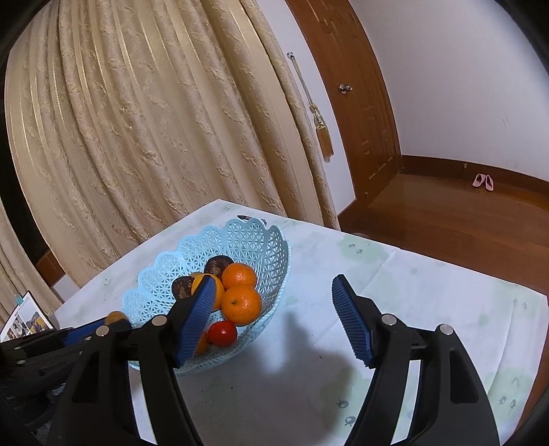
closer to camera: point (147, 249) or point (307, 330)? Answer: point (307, 330)
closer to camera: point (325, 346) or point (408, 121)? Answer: point (325, 346)
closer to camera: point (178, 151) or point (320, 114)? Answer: point (178, 151)
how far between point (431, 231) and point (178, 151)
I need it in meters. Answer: 1.568
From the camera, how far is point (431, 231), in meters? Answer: 1.162
